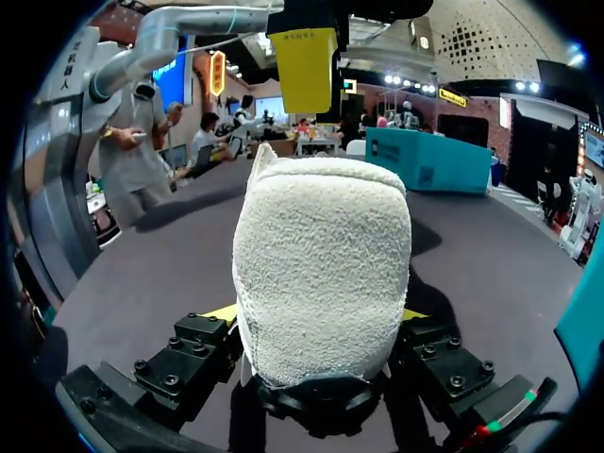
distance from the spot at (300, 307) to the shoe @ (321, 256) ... 1.8 cm
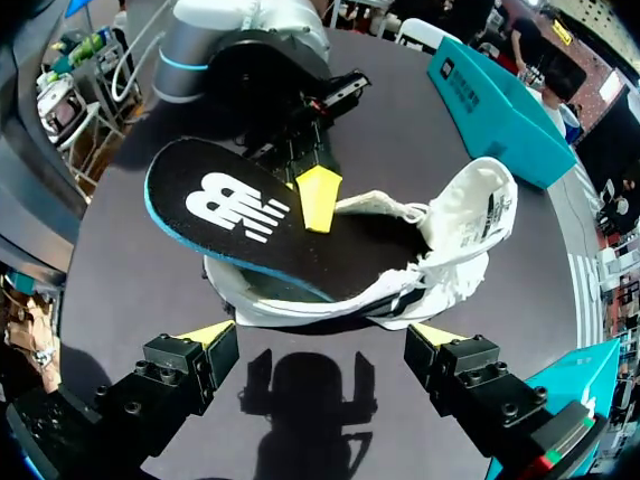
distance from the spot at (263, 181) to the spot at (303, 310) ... 8.3 cm
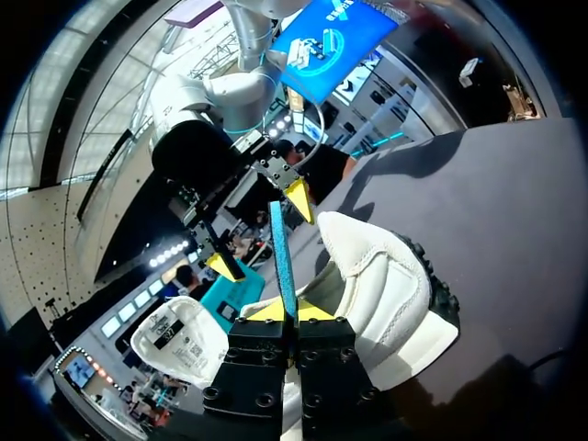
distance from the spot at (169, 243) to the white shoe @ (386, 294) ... 661.2 cm
